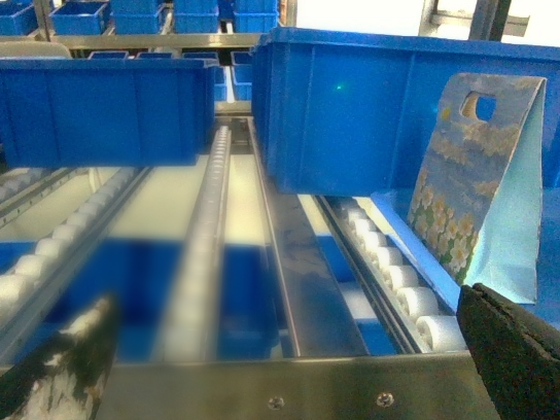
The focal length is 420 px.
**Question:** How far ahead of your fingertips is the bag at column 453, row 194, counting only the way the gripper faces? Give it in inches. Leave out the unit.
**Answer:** 7.9

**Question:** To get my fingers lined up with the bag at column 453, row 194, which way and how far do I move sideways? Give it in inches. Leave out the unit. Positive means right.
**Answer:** 5.5

